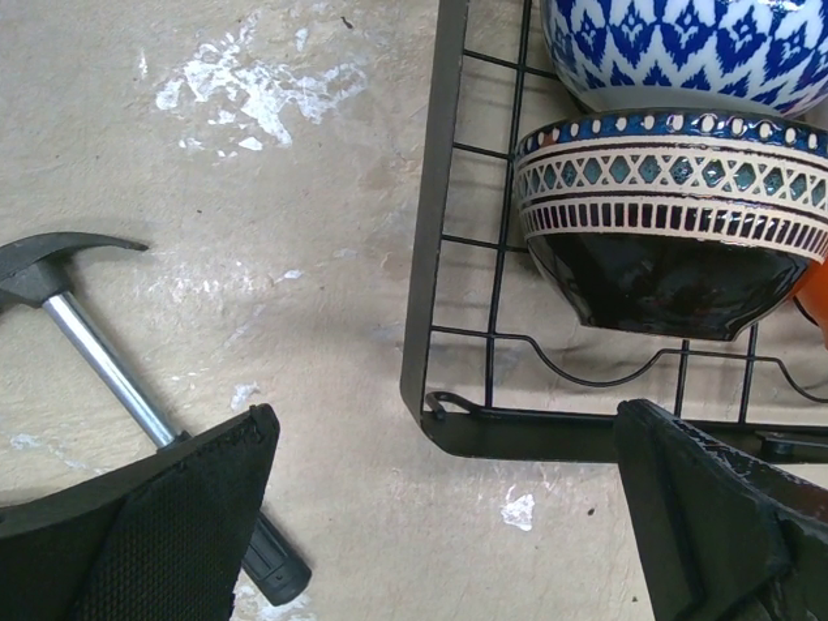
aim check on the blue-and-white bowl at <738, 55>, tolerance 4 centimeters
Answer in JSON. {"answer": false}
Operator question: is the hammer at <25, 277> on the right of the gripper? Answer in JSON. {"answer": false}
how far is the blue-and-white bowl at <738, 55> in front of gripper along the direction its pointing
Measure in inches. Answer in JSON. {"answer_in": 3.0}
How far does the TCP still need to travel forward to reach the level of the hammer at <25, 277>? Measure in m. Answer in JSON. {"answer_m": 0.055}
